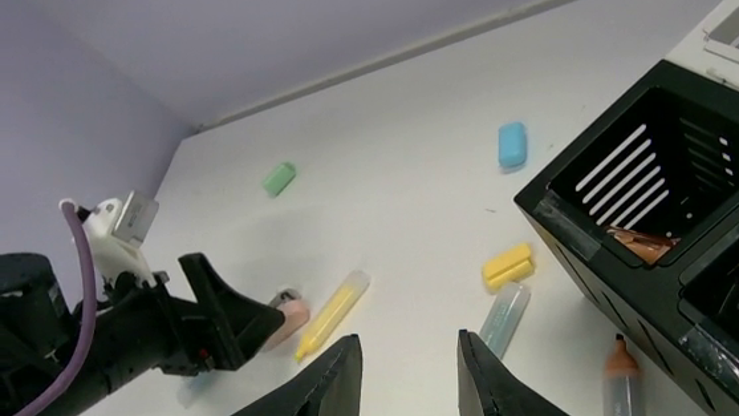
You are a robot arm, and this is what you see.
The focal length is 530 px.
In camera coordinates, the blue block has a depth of 46.3 centimetres.
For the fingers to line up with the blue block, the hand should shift 8.1 centimetres to the right.
